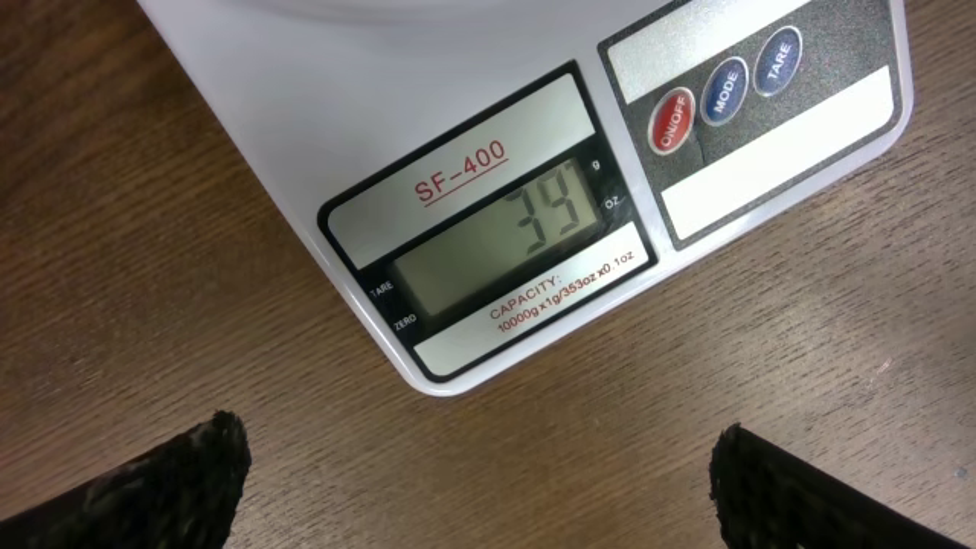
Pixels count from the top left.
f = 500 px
[request] on the wrist cam picture how far up or down is the scale at pixel column 513, row 151 from where the fingers aim
[reply] 4.8 cm up
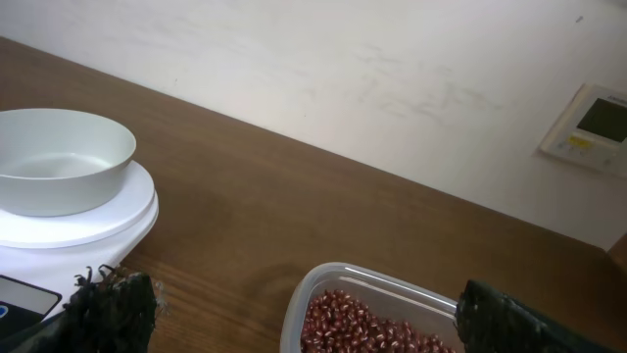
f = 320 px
[request] on the wrist cam picture how far up or down is the container at pixel column 397, row 299 from where the fingers aim
[reply] 12.7 cm down
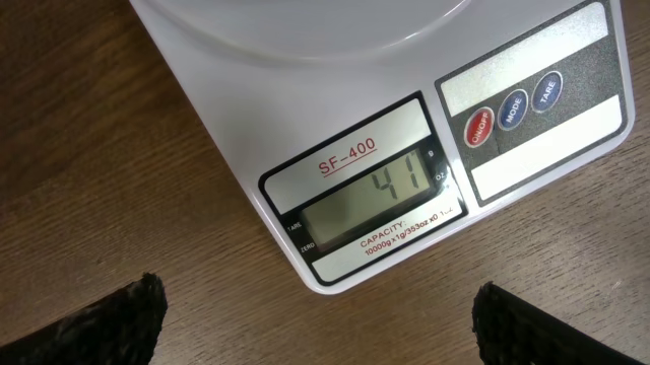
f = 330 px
[request] on the wrist cam picture how far up or down is the scale at pixel column 396, row 112 from where the fingers aim
[reply] 4.3 cm up
